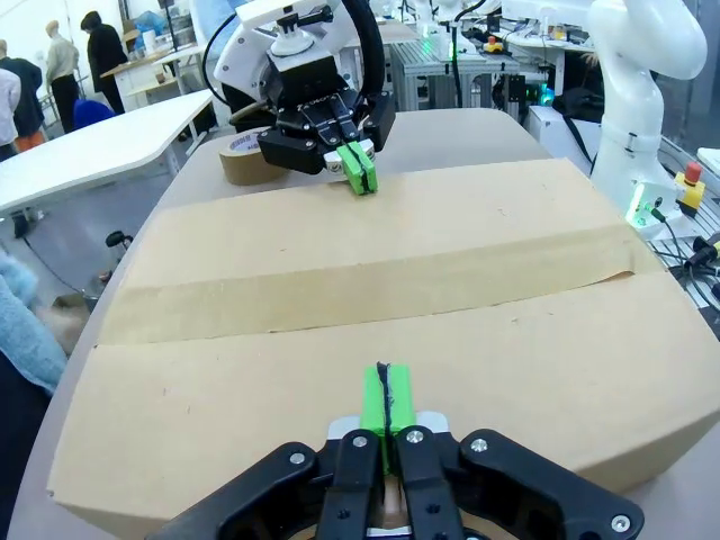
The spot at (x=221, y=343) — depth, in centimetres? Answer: 19.9 centimetres
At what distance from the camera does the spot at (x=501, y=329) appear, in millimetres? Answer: 187 millimetres
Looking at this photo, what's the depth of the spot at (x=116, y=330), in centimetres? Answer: 21.2 centimetres
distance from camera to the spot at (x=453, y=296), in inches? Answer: 8.2 inches
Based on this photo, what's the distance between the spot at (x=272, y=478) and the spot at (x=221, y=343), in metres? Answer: 0.118 metres
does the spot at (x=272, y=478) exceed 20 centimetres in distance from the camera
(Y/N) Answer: N
